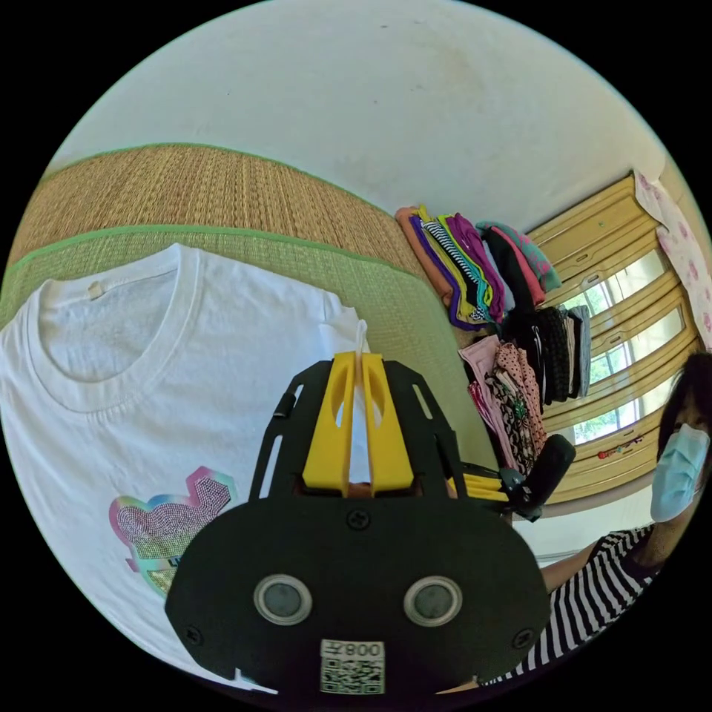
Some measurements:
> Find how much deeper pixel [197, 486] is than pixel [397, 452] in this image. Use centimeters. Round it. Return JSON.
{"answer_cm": 5}
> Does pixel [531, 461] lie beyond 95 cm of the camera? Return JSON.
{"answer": false}
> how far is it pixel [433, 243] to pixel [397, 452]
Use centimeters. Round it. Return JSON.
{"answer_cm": 66}
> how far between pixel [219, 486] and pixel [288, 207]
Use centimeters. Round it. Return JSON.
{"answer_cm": 41}
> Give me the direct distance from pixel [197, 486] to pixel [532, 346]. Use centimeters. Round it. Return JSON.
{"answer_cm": 113}
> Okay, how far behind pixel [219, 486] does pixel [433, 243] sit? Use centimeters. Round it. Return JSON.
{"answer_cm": 43}
